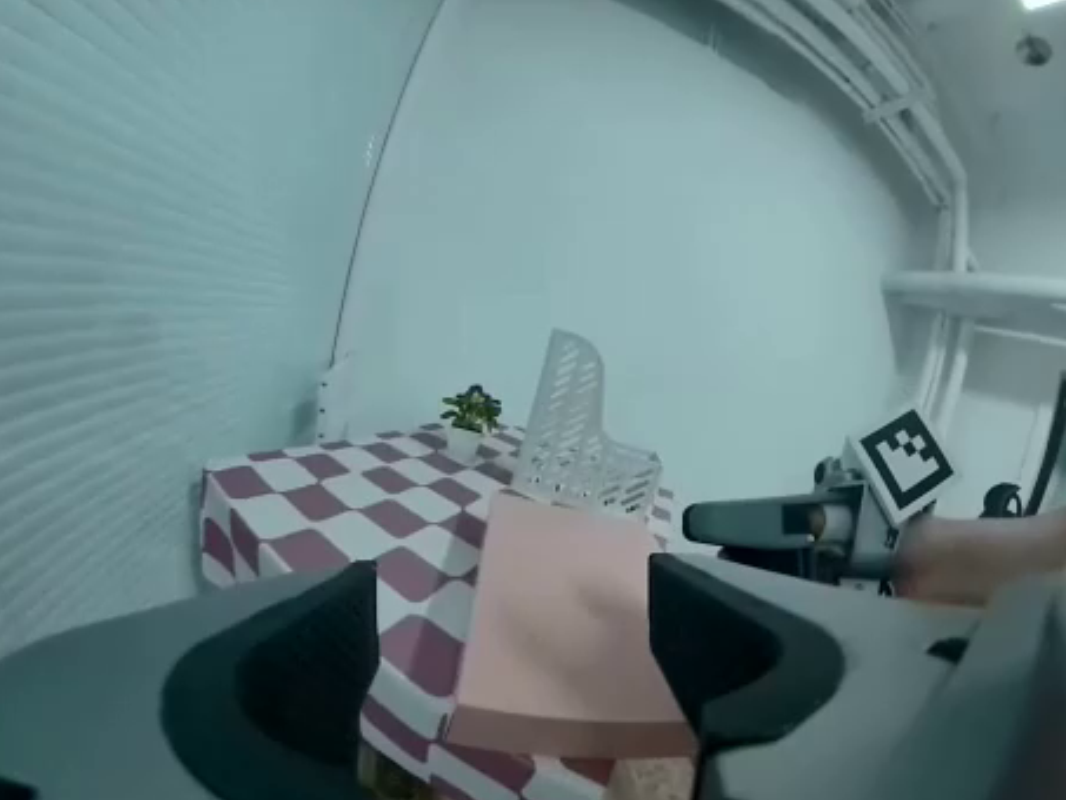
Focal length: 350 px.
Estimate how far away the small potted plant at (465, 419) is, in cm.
72.0
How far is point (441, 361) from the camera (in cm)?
108.2
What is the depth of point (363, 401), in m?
1.099
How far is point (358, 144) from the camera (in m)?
0.711
